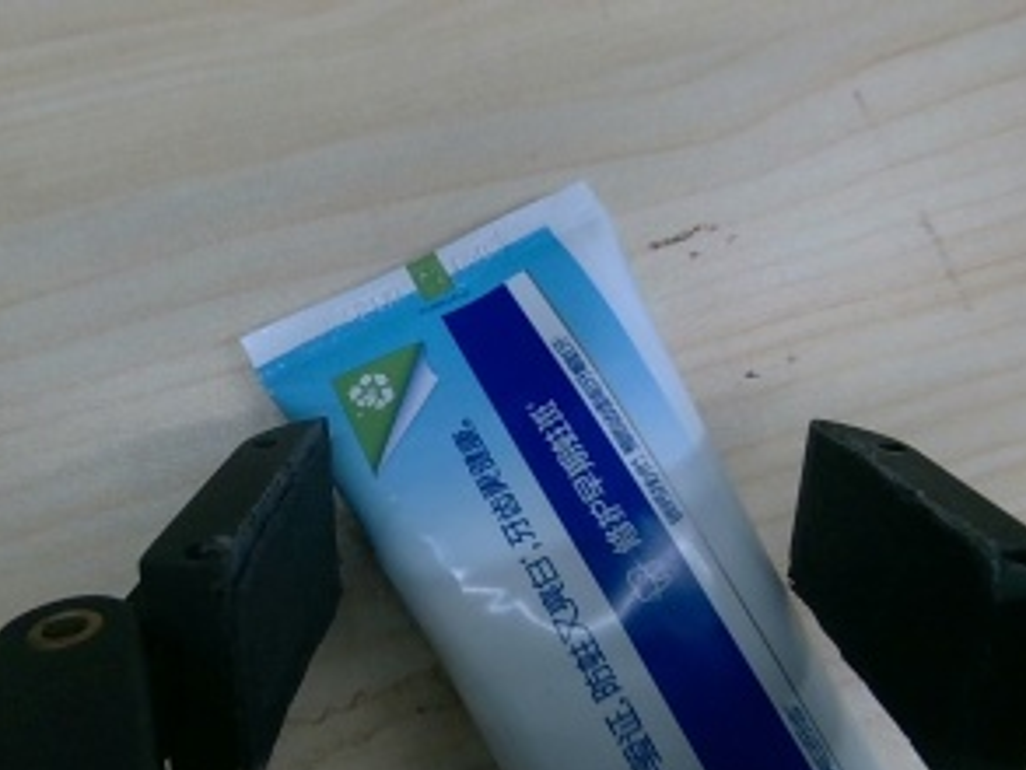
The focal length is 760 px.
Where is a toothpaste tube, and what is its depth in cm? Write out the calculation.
Pixel: (541, 488)
Edges: (438, 653), (736, 507)
Size in the image = √((736 − 438)² + (653 − 507)²) = 332 px
Real size ≈ 4.4 cm
Depth = focal length × real size ÷ size in the image = 760 × 4.4 ÷ 332 = 10.1 cm
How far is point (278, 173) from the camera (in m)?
0.127
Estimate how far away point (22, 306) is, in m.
0.119
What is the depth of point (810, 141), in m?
0.134
